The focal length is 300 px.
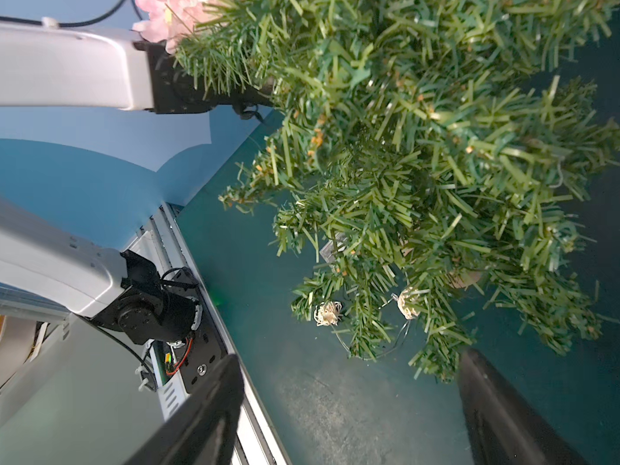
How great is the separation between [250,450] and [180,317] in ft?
0.661

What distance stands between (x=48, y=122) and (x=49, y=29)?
396mm

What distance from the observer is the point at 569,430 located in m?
0.241

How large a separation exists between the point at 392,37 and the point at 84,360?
0.762m

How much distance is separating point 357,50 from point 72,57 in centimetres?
27.9

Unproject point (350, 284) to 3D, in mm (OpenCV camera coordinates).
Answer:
(25, 28, 174)

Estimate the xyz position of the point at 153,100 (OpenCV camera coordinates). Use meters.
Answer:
(-0.148, -0.119, 0.295)

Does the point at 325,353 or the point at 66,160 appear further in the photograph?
the point at 66,160

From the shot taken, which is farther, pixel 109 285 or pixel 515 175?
pixel 109 285

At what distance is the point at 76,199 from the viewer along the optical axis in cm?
65.5

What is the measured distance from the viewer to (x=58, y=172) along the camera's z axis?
61.4cm

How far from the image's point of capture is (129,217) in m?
0.727

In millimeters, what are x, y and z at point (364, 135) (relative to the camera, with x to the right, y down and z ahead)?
(26, -42, 131)

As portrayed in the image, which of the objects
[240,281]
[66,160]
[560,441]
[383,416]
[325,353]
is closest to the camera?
[560,441]

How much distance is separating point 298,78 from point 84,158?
664 millimetres

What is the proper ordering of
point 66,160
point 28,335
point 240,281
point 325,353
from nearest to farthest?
point 325,353 → point 240,281 → point 66,160 → point 28,335

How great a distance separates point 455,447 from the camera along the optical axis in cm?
28.0

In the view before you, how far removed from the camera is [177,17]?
0.240m

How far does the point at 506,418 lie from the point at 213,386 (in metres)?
0.079

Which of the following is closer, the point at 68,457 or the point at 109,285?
the point at 109,285

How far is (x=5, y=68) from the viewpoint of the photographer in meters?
0.253

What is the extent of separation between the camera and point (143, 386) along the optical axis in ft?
1.725

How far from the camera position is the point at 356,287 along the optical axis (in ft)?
0.588
